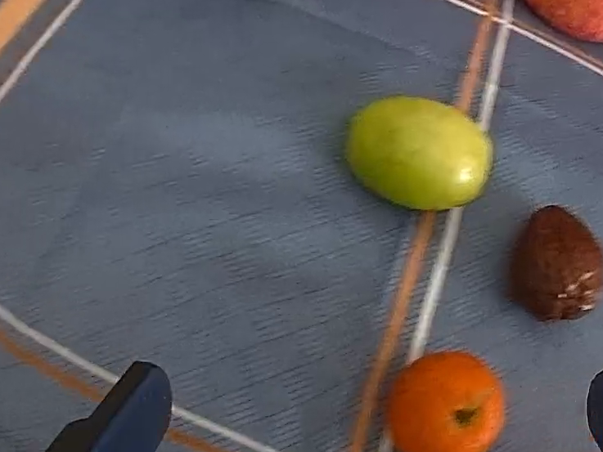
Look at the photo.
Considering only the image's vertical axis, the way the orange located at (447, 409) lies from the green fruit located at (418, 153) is down.
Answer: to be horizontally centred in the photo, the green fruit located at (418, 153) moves left.
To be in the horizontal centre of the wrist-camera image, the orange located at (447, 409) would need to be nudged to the left.
